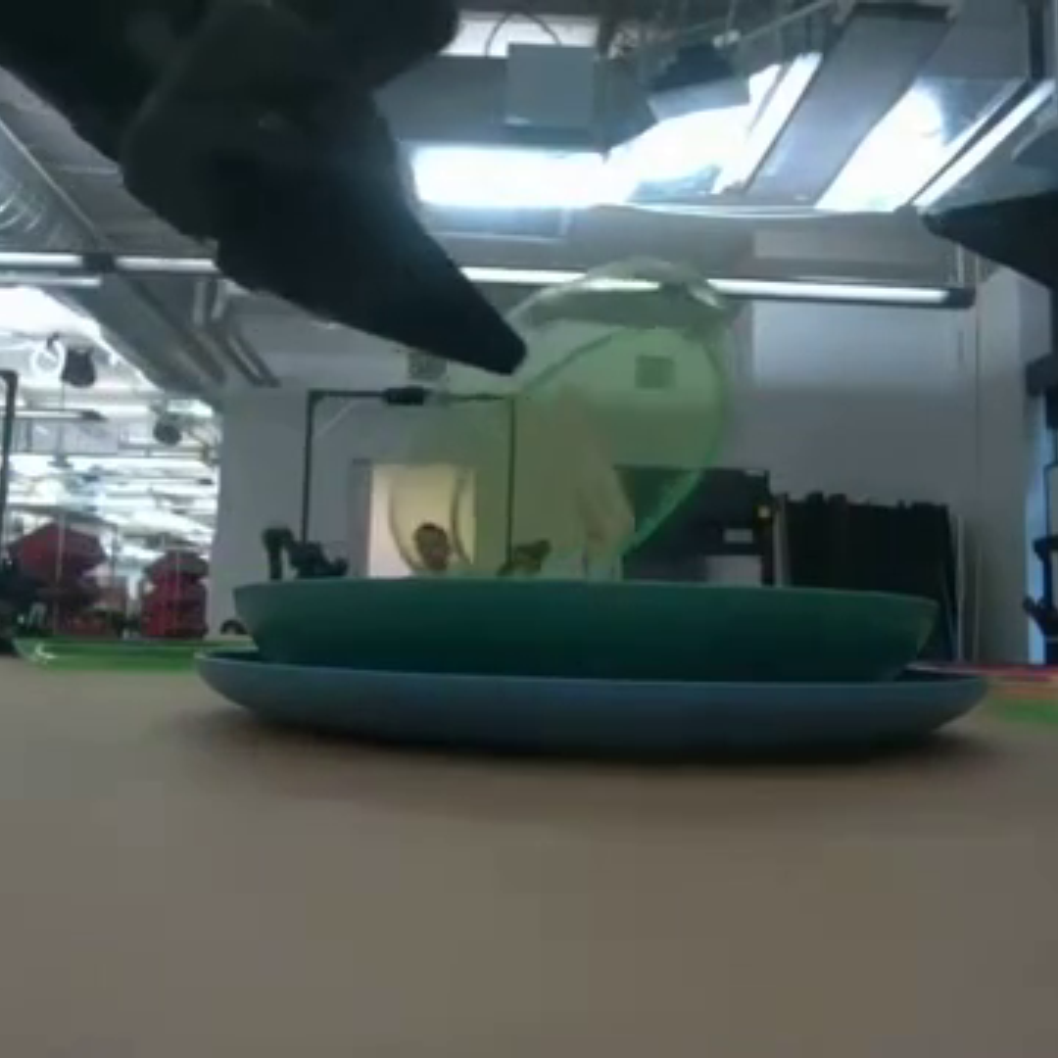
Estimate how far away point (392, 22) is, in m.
0.291
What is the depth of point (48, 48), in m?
0.283
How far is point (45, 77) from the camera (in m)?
0.291
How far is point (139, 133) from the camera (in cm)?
21.6
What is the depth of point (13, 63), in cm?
29.4
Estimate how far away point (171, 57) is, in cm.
21.8
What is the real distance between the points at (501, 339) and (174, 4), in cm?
13.6
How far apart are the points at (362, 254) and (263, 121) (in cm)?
7.7
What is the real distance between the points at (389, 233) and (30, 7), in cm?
12.1
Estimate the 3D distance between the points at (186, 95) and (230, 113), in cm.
1.1
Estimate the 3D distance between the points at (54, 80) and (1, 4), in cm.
2.4
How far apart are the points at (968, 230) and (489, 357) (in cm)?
29.6
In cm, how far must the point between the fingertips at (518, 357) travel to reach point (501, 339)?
1.0
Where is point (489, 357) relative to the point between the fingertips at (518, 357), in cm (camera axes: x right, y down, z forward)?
-0.9, 0.1, -0.6
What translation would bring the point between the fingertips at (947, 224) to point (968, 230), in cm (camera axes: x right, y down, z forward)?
0.5, 0.6, -1.0
